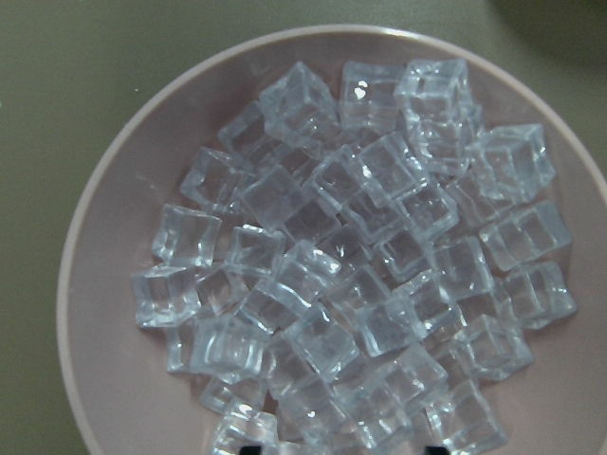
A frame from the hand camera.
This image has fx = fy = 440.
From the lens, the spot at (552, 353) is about 0.179 m away.
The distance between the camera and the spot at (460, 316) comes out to 0.194 m.
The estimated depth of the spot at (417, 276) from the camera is 0.195 m.
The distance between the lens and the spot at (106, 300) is 0.171 m.
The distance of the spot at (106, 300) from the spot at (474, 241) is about 0.152 m.
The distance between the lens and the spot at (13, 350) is 0.246 m.
